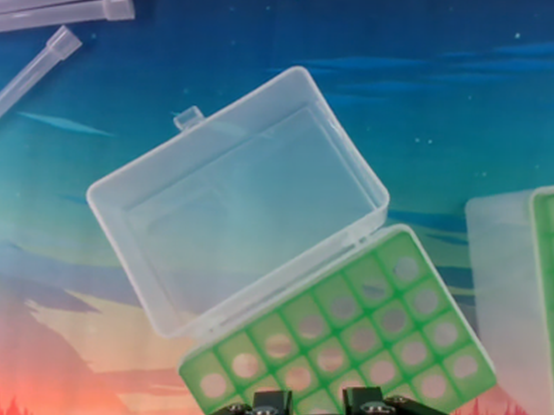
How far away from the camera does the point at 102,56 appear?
420 mm

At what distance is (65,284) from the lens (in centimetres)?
42.1

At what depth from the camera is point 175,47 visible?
0.420m

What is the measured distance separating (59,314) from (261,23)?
0.750ft

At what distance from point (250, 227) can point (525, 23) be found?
22.6 cm

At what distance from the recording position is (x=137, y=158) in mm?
420

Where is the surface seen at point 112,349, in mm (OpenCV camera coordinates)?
(-107, 93, 421)

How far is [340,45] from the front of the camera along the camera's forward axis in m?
0.418

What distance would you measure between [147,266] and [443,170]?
0.670ft

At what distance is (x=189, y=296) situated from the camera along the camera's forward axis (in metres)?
0.419

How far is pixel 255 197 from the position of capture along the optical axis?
418 millimetres

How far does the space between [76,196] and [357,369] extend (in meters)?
0.228

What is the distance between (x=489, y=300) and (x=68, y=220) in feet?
0.903

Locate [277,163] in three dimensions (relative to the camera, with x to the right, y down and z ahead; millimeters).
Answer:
(0, -29, 419)

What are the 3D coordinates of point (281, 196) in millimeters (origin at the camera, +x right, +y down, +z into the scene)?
(3, -7, 418)

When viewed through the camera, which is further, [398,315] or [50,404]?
[50,404]

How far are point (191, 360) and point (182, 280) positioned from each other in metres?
0.136

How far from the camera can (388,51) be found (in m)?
0.418

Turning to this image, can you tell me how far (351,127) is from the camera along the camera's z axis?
0.418 metres

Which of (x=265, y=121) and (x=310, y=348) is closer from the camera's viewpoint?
(x=310, y=348)
